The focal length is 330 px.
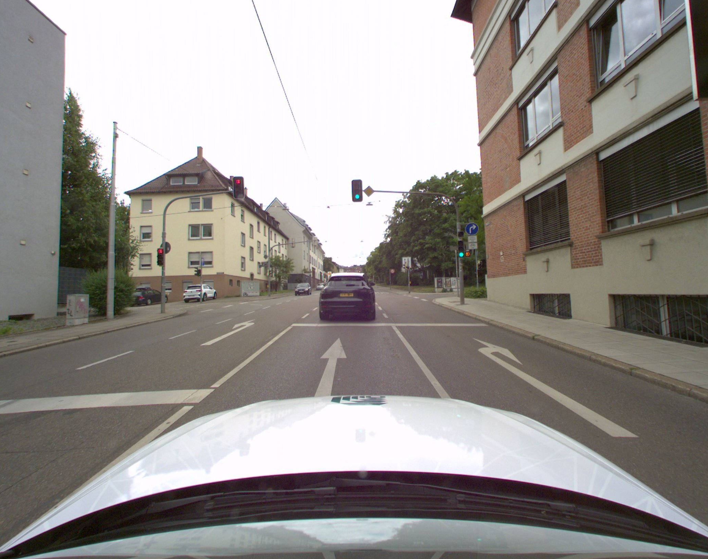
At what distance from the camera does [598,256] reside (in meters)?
8.76

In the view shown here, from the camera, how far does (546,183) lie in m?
11.1

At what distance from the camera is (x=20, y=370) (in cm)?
628

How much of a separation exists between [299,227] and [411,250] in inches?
1282

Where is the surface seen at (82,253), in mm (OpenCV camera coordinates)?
(-13313, -1256, 16192)

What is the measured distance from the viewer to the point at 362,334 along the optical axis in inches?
340

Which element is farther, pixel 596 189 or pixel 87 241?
pixel 87 241

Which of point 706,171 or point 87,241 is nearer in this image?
point 706,171

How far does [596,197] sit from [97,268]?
22025 millimetres

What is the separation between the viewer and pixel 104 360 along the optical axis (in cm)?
682

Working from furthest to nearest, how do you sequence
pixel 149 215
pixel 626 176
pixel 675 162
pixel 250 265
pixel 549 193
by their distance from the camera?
pixel 250 265
pixel 149 215
pixel 549 193
pixel 626 176
pixel 675 162

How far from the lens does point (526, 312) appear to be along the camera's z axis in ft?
38.9

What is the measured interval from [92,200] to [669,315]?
72.4 feet

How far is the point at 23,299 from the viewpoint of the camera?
12947mm

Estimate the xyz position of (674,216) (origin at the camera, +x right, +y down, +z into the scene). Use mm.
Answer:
(6341, -1238, 6518)

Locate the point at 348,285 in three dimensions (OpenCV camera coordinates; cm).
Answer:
(-17, 17, 1093)

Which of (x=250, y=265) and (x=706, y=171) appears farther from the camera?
(x=250, y=265)

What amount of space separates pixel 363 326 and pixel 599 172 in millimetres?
7616

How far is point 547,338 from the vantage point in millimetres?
7458

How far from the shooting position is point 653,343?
6.46m

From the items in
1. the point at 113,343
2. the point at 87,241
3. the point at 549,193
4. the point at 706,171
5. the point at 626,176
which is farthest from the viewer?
the point at 87,241

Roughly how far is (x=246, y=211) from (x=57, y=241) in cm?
2789

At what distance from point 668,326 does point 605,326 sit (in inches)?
50.2
